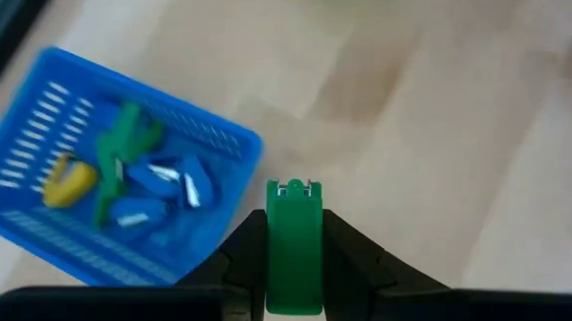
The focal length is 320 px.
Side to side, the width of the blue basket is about 15.1 centimetres.
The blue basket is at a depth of 21.6 centimetres.
